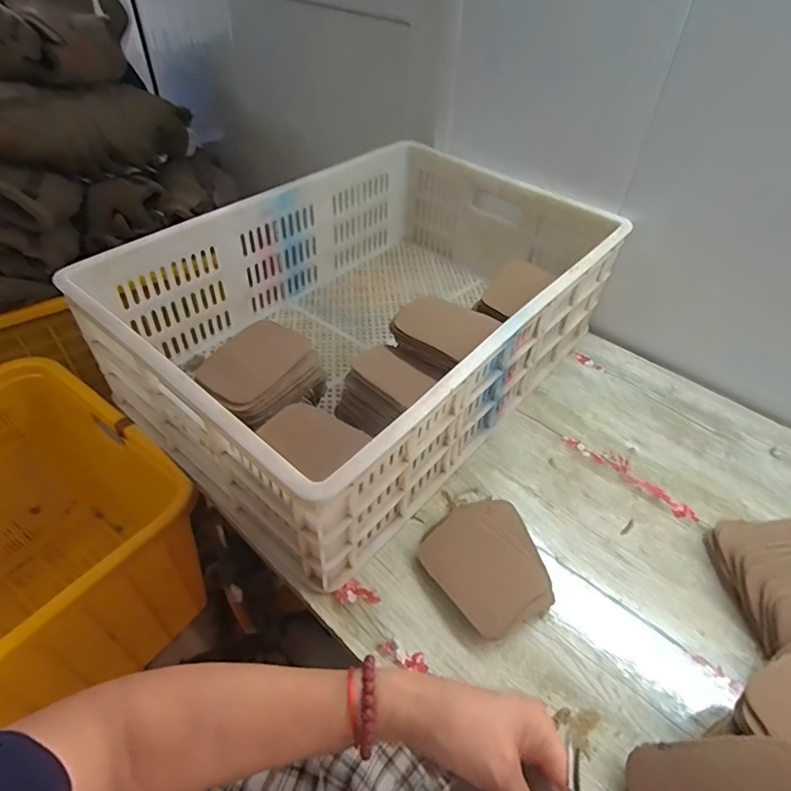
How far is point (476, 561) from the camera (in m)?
0.519
